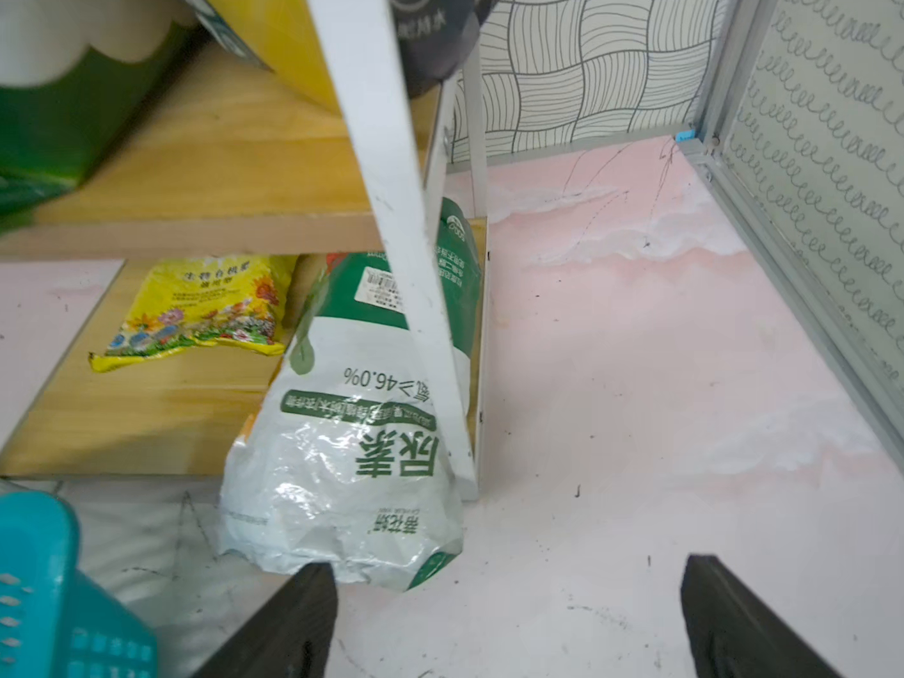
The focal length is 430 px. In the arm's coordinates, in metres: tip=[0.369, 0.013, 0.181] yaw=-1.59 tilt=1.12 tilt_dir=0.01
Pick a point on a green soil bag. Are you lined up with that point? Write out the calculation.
Green soil bag: at (34, 47)
Spot straight below the gripper: (522, 645)
Error right in the image ≈ -0.105 m
Error up in the image ≈ 0.088 m
Image right, in the arm's axes = (cos(yaw), sin(yaw)) = (cos(-1.59), sin(-1.59)) = (-0.019, -1.000)
Image up, in the arm's axes = (-sin(yaw), cos(yaw)) = (1.000, -0.019)
Move = error right * image right + error up * image up = -0.105 * (-0.019, -1.000) + 0.088 * (1.000, -0.019) = (0.090, 0.103) m
Goal = tip + move = (0.369, 0.013) + (0.090, 0.103) = (0.459, 0.116) m
Distance to move = sqrt(0.090^2 + 0.103^2) = 0.137 m
Lined up (within 0.02 m)? 0.137 >= 0.02, so no
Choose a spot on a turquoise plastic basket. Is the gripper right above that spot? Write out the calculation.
Turquoise plastic basket: at (21, 650)
Spot straight below the gripper: (522, 645)
Error right in the image ≈ -0.170 m
Error up in the image ≈ -0.010 m
Image right, in the arm's axes = (cos(yaw), sin(yaw)) = (cos(-1.59), sin(-1.59)) = (-0.019, -1.000)
Image up, in the arm's axes = (-sin(yaw), cos(yaw)) = (1.000, -0.019)
Move = error right * image right + error up * image up = -0.170 * (-0.019, -1.000) + (-0.010) * (1.000, -0.019) = (-0.007, 0.170) m
Goal = tip + move = (0.369, 0.013) + (-0.007, 0.170) = (0.362, 0.183) m
Distance to move = sqrt((-0.007)^2 + 0.170^2) = 0.170 m
Lined up (within 0.02 m)? 0.170 >= 0.02, so no
